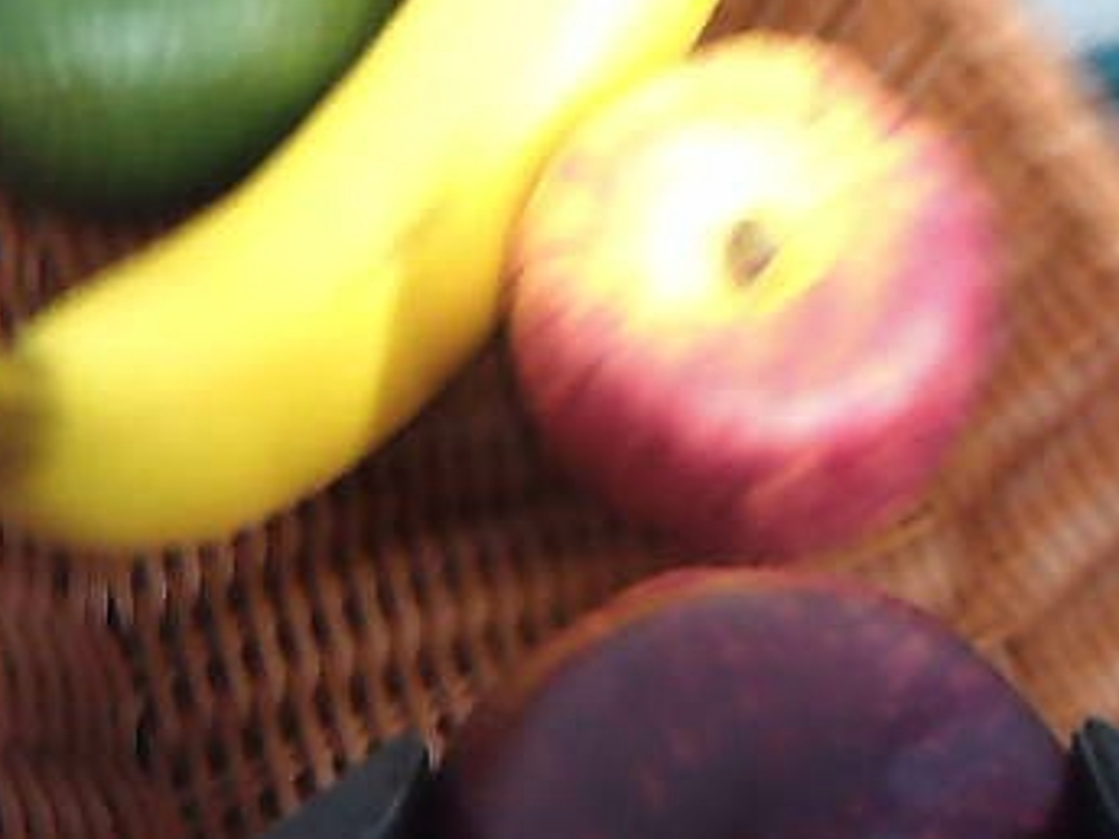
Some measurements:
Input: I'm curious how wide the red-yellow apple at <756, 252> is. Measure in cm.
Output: 6.6 centimetres
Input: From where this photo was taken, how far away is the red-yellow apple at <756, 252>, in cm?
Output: 19.4 centimetres
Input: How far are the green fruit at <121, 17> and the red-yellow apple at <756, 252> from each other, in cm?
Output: 10.2 centimetres
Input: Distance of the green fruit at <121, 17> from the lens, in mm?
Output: 217 millimetres
